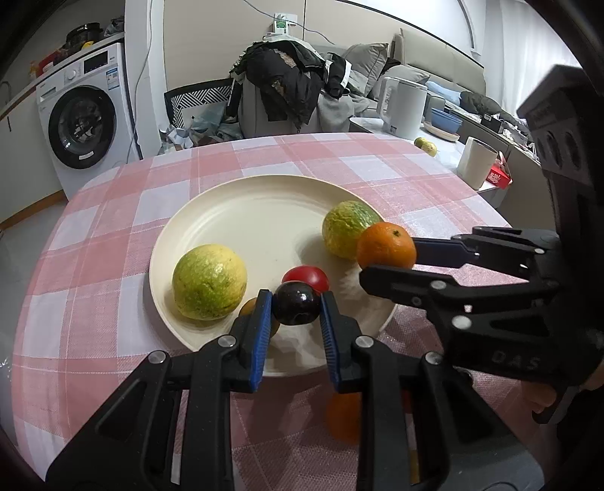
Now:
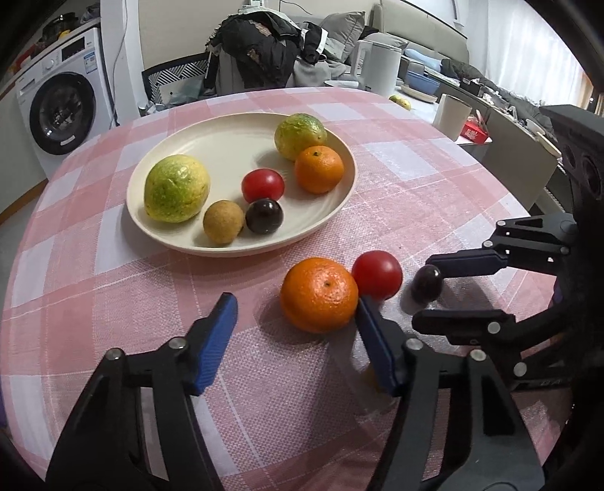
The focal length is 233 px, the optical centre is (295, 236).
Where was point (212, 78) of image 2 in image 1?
[235, 106]
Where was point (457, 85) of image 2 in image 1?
[478, 121]
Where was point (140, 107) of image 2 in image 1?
[161, 130]
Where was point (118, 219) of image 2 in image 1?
[139, 293]
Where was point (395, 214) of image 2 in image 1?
hidden
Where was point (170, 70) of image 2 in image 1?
[193, 93]
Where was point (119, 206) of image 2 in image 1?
[139, 275]
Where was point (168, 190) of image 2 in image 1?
[205, 297]
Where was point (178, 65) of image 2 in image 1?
[201, 89]
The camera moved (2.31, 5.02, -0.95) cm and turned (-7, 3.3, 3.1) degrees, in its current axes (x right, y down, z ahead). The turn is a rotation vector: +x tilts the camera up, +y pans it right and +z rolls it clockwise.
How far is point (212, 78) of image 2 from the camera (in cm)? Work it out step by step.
Same point in image 1: (235, 106)
Lens distortion: too large to triangulate
Depth by eye ≈ 113.4 cm
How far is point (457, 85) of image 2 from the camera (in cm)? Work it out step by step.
Same point in image 1: (478, 121)
Lens distortion: too large to triangulate
Depth by eye ≈ 82.6 cm
